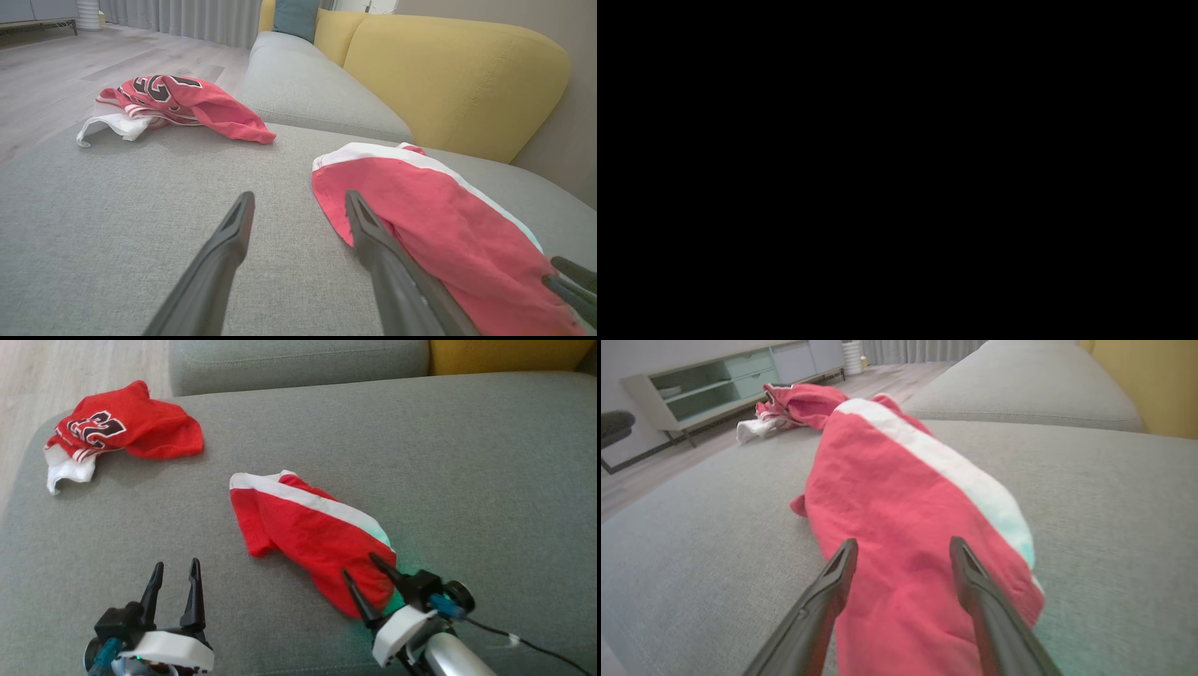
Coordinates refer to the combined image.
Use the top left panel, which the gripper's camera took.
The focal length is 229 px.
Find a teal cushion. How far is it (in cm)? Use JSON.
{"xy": [296, 18], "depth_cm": 235.7}
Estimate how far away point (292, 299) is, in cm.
17.8
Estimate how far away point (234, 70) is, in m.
2.163
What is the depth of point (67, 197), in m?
0.209
